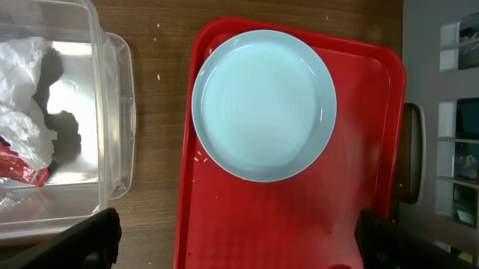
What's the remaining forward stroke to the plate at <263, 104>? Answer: about 23.1 cm
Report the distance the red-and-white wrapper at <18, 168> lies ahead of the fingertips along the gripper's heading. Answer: about 13.7 cm
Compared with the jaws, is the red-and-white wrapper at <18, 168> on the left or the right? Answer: left
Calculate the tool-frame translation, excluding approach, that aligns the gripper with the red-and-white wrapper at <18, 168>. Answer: 22.9 cm to the left, then 6.9 cm down
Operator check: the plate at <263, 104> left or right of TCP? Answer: right
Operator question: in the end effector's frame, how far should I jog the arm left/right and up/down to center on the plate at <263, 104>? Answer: 3.2 cm to the right, then 3.1 cm down
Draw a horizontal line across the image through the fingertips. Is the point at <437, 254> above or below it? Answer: below
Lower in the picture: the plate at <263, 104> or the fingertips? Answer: the fingertips
